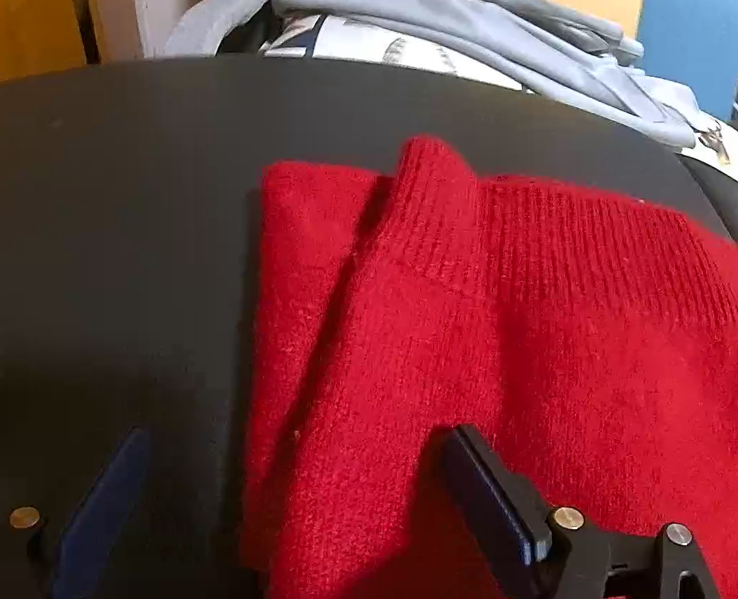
1. Which of these two is further from the camera: point 405,19, the dark round desk seen at 72,210?
point 405,19
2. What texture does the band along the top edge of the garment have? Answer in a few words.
Ribbed knit, with raised parallel lines
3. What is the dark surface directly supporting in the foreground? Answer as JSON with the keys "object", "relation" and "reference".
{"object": "red knit garment", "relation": "on", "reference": "dark tabletop"}
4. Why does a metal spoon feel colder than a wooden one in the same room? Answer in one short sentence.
Metal conducts heat away from your hand faster than wood does.
5. Distance of point 188,494 from the lens?
114 mm
6. What depth does the camera see point 201,307 at?
157 mm
7. Tell me how far into the scene point 406,301 sits, measured from the camera.
139 mm
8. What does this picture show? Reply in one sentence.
A folded knit garment in red lies on a dark, curved-edge surface, with the gripper's two jaws in front and grey and white fabric in the background.
